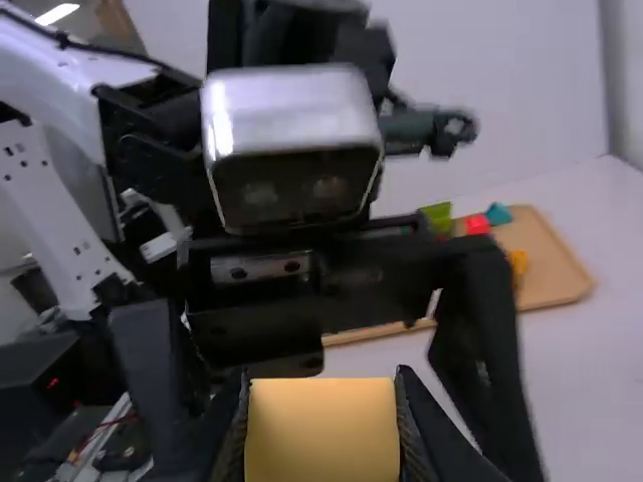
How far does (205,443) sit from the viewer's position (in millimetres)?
61

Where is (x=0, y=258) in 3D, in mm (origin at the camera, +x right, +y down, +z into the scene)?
(-1333, 53, 1613)

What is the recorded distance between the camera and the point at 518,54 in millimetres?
679

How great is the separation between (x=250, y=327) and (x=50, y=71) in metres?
0.207

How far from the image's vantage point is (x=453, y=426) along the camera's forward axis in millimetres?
65

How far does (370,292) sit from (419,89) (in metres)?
0.671

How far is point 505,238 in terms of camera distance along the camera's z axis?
607 millimetres

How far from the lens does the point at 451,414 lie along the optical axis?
1.257ft

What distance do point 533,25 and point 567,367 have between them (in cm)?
57.5

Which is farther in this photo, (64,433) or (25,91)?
(64,433)

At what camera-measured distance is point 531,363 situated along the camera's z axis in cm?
39.7

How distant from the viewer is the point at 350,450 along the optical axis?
0.269 ft

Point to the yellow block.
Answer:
[325, 433]

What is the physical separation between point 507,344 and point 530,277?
1.430ft

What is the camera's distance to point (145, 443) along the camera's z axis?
1.395ft

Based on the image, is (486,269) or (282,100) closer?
(282,100)

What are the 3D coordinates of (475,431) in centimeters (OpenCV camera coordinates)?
(5.3, 6.5, 13.6)

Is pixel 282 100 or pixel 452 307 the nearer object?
pixel 282 100
